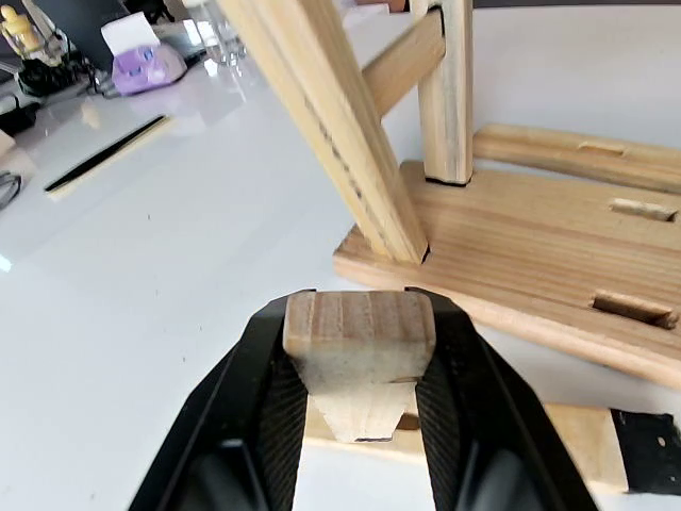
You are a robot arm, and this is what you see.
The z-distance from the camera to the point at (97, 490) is 19 cm.
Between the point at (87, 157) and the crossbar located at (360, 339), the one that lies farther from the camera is the point at (87, 157).
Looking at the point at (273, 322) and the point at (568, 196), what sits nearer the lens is the point at (273, 322).
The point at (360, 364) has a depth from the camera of 7 cm.
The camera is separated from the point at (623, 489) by 13 cm.
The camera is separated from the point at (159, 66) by 63 cm.
